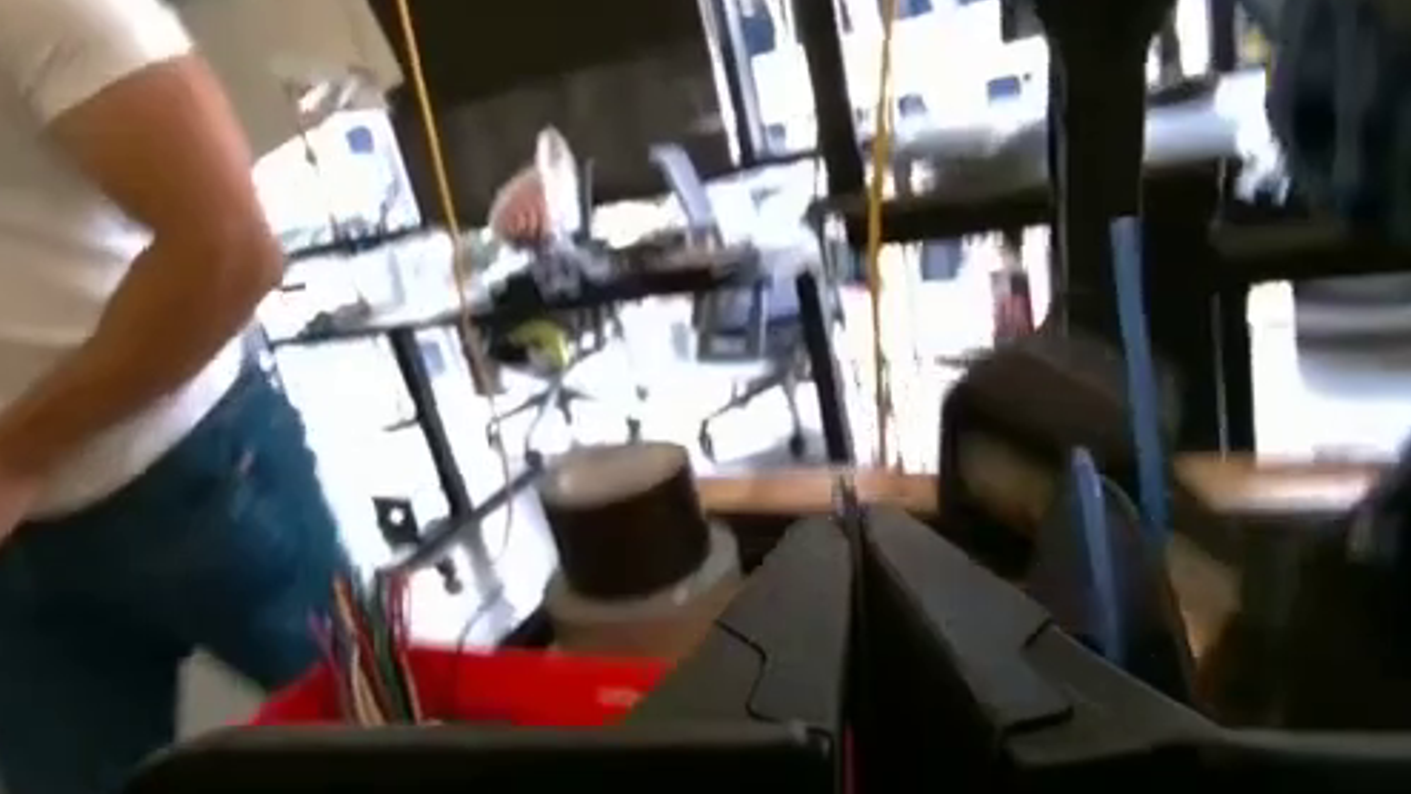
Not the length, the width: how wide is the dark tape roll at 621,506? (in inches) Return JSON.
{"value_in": 3.8}
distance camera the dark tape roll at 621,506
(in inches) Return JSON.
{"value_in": 22.8}
